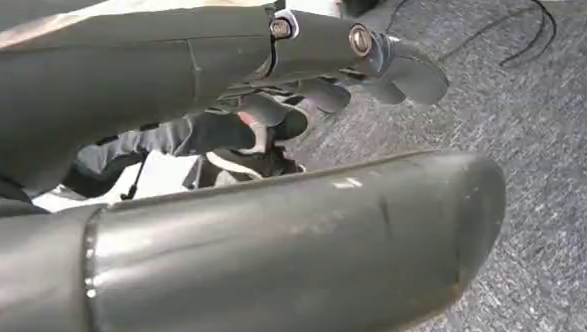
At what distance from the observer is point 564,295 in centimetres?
55.1

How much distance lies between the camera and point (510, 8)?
93.1cm

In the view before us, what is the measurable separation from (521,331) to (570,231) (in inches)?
6.45

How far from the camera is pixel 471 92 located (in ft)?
2.919

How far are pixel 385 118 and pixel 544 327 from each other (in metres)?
0.620

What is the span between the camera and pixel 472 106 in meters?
0.866

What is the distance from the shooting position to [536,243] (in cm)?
61.8

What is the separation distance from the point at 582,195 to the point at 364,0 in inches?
37.82

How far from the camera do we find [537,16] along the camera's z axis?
0.863m

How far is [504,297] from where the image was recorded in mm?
608

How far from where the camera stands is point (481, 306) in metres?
0.626

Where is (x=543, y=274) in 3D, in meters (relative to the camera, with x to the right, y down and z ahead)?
(0.362, 0.157, 0.585)

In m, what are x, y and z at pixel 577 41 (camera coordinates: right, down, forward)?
(0.523, -0.230, 0.760)

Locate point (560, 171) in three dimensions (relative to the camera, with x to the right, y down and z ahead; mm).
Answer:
(426, 8, 652)

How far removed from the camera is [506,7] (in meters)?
0.944
